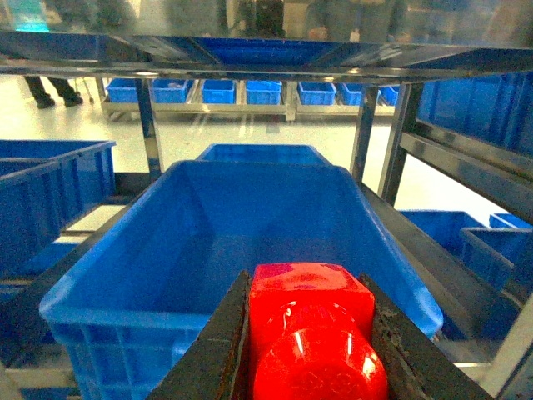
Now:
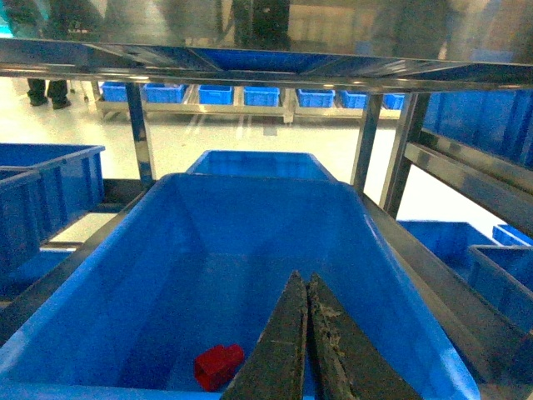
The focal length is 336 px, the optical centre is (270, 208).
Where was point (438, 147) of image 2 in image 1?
[432, 137]
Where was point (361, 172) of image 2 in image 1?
[359, 163]
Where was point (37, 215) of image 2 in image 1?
[56, 203]
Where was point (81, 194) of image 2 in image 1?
[94, 186]
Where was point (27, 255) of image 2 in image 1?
[49, 238]
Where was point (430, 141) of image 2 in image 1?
[425, 131]
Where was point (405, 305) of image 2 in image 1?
[389, 260]
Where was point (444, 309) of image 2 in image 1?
[434, 281]
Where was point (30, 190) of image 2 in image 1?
[51, 179]
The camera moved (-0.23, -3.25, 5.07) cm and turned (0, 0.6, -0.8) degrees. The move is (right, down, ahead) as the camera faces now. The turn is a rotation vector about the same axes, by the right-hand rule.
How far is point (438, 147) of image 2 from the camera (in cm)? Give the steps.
Same point in image 1: (432, 137)
Lens distortion: small
With the camera's turn undone = (432, 137) rotated by (0, -0.6, 0.8) degrees = (429, 140)
Parallax in x = 429 - 438 = -9 px, too small to triangulate
Estimated depth ≈ 85.8 cm
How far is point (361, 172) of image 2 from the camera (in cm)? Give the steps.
Same point in image 1: (359, 163)
Lens distortion: small
With the camera's turn undone = (359, 163) rotated by (0, -0.6, 0.8) degrees = (356, 164)
Parallax in y = 164 - 172 = -8 px, too small to triangulate
Estimated depth ≈ 103.0 cm
